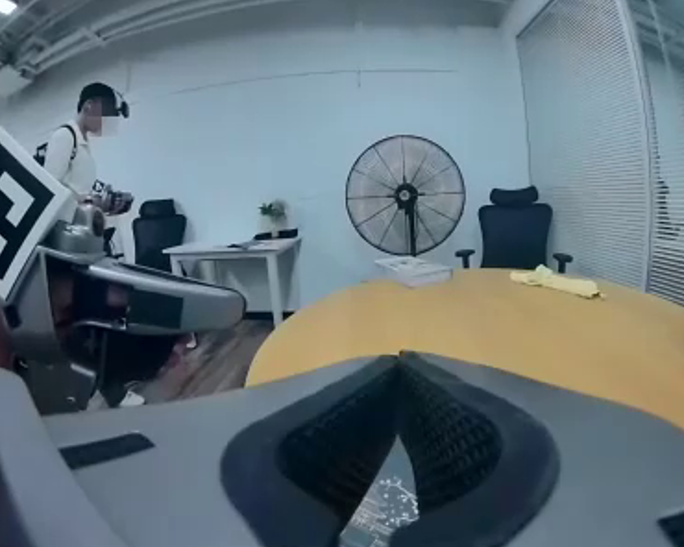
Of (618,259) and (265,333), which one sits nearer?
(618,259)

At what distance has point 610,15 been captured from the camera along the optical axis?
578 millimetres

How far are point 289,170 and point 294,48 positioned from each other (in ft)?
3.615

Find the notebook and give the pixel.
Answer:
(372,514)

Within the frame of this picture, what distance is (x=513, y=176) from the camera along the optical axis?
1.860 metres

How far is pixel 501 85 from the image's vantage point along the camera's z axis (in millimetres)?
1735

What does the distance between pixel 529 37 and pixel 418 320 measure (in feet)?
7.508

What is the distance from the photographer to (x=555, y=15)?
0.951 m

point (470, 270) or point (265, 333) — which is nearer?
point (470, 270)

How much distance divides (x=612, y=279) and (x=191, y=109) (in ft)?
11.206

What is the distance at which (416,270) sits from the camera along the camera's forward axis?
35.83 inches

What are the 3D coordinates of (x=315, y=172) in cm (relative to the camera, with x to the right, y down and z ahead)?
(-23.9, -81.3, 220.3)

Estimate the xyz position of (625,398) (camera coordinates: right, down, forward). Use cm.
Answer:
(37.1, 20.0, 26.0)

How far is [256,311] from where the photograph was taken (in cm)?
262.3

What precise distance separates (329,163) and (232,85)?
1171mm

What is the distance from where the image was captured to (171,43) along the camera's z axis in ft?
6.832

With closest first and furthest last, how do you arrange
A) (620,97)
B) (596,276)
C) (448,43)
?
(620,97) → (596,276) → (448,43)

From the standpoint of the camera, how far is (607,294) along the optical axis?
0.562 meters
